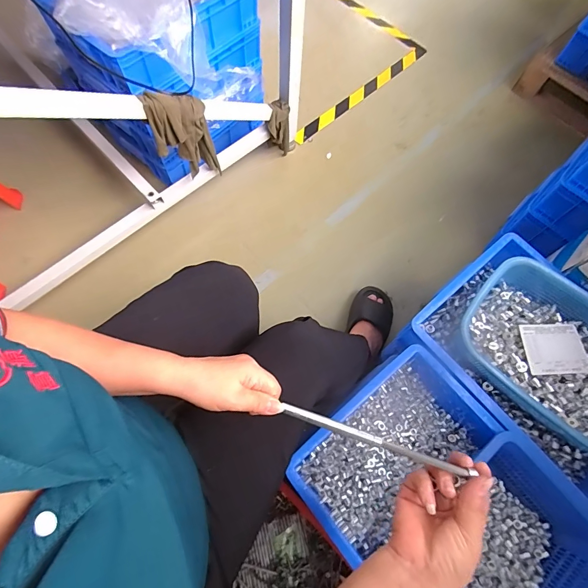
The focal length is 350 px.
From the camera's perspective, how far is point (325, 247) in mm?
999

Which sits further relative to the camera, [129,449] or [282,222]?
[282,222]

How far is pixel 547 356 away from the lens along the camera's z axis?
623mm

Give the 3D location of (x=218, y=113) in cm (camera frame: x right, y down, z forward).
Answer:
(-17.7, -42.4, 82.1)

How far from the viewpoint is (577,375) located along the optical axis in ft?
2.041

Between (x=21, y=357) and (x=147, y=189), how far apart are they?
2.413ft

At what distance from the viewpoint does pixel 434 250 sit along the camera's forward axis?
105.2 cm

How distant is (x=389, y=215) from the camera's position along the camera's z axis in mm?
1047

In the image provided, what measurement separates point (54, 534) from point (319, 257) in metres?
0.859

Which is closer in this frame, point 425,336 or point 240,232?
point 425,336

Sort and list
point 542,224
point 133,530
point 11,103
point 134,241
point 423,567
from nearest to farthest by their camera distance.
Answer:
point 133,530, point 423,567, point 11,103, point 542,224, point 134,241

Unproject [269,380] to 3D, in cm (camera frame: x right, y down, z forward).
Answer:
(-2.8, 10.0, 40.2)

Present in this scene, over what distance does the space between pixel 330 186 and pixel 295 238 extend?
0.684 ft

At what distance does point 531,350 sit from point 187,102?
0.821 meters

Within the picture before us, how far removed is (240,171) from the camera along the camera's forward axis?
111.9 cm

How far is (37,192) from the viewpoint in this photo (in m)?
1.183

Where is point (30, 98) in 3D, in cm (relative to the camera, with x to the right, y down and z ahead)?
(-40.1, -29.8, 53.1)

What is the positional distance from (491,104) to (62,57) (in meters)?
1.443

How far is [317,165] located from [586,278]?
77.2 centimetres

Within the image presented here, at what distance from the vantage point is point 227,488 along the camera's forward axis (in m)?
0.416

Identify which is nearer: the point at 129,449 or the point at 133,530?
the point at 133,530

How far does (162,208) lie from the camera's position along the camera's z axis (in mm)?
909

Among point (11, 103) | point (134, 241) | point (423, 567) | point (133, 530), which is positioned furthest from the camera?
point (134, 241)
